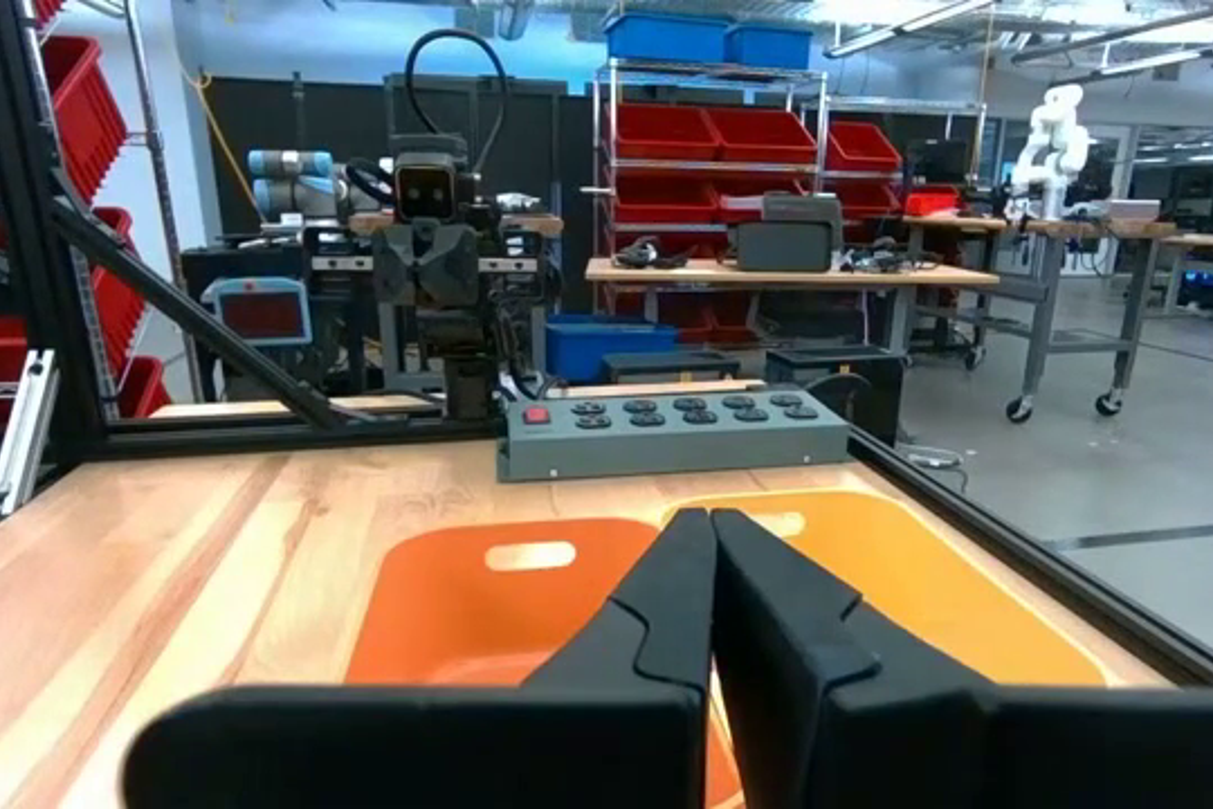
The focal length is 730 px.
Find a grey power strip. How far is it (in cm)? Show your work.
Position in the image: (755, 428)
Edges: (500, 443), (843, 422)
Size in the image = √((843 − 500)² + (443 − 422)²) = 344 px
Real size ≈ 31.5 cm
Depth = focal length × real size ÷ size in the image = 730 × 31.5 ÷ 344 = 66.8 cm
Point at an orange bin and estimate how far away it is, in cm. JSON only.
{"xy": [490, 592], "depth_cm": 37.9}
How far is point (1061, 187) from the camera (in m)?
3.10
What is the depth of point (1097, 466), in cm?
285.3
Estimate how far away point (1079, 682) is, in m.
0.27
